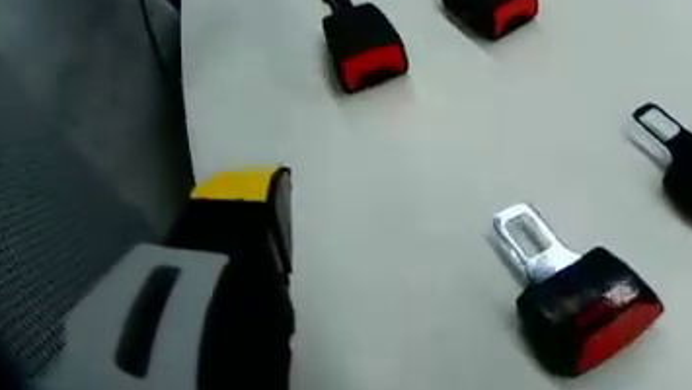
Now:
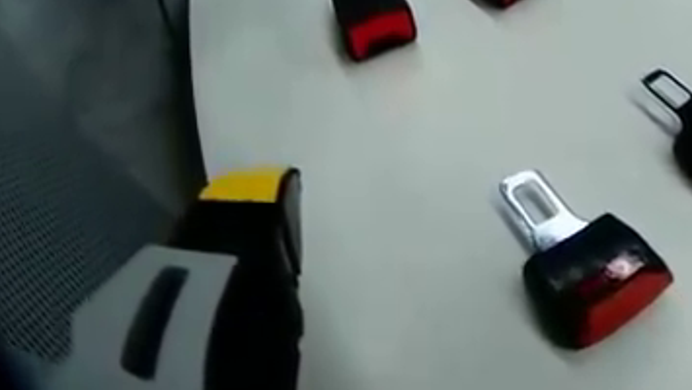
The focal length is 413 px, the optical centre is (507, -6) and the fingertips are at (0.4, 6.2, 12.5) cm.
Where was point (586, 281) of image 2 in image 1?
[582, 311]
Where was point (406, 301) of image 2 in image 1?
[402, 329]
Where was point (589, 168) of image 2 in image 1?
[581, 201]
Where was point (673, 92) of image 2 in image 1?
[663, 125]
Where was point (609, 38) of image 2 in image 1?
[599, 70]
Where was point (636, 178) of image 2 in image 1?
[627, 211]
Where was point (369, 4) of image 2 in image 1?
[361, 36]
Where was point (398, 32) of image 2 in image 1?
[390, 64]
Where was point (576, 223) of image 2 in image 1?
[568, 255]
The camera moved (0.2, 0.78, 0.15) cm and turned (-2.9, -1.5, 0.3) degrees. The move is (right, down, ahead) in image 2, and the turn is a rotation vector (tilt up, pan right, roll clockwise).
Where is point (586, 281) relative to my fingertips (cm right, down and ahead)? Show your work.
Match in image 1: (582, 311)
Lens distortion: too large to triangulate
Estimated depth: about 12.2 cm
Right of the camera: about 2.9 cm
Down from the camera: about 10.5 cm
From the fingertips = (right, down, depth) - fingertips = (2.9, 10.5, 12.2) - (0.4, 6.2, 12.5) = (2.5, 4.3, -0.3) cm
Between the fingers? no
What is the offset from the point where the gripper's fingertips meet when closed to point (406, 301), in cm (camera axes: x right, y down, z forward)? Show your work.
Match in image 1: (402, 329)
Lens distortion: too large to triangulate
Estimated depth: about 13.4 cm
Right of the camera: about -4.2 cm
Down from the camera: about 12.9 cm
From the fingertips = (right, down, depth) - fingertips = (-4.2, 12.9, 13.4) - (0.4, 6.2, 12.5) = (-4.6, 6.7, 0.9) cm
Between the fingers? no
